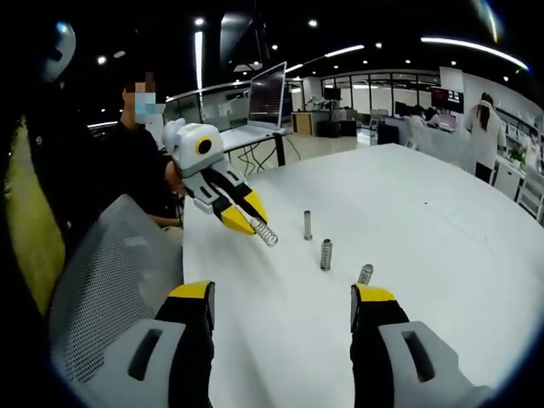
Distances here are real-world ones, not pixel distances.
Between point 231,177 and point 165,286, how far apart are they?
0.218m

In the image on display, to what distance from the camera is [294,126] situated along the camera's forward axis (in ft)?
16.192

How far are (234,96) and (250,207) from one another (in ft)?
19.169

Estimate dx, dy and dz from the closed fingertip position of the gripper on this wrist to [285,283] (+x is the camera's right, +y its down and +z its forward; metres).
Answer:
(0.006, 0.053, 0.131)

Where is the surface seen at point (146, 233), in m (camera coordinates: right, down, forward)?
(-0.250, 0.049, 0.272)

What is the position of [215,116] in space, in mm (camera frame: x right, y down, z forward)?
(-1939, -2779, 4784)

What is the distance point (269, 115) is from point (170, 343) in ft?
2.159

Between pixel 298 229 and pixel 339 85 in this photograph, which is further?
pixel 339 85

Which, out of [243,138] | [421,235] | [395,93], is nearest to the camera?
[421,235]

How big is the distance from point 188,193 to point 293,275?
0.203m

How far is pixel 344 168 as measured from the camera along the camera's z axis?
61.8cm

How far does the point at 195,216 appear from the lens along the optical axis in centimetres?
45.4

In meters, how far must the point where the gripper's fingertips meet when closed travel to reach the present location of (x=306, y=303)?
0.124

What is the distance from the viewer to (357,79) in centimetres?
443.5

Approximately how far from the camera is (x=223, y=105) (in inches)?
186.76

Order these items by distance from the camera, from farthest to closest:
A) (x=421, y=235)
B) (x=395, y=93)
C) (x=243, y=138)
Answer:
(x=395, y=93), (x=243, y=138), (x=421, y=235)

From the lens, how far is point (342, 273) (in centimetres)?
25.7

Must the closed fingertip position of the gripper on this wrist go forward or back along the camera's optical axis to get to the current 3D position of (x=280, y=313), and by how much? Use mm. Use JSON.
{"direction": "forward", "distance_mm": 88}

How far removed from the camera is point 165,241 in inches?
12.41

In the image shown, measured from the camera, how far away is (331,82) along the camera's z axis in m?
4.994

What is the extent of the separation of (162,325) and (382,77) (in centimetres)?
643.3

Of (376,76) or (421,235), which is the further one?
(376,76)

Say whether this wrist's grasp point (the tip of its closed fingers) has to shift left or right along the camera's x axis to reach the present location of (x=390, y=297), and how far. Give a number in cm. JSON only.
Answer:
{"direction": "right", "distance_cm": 8.5}

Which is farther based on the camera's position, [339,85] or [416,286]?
[339,85]

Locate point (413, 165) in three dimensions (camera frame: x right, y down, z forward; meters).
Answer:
(0.581, -0.183, 0.604)

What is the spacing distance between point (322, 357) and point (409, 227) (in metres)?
0.311

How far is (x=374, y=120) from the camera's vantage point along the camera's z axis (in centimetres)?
421.6
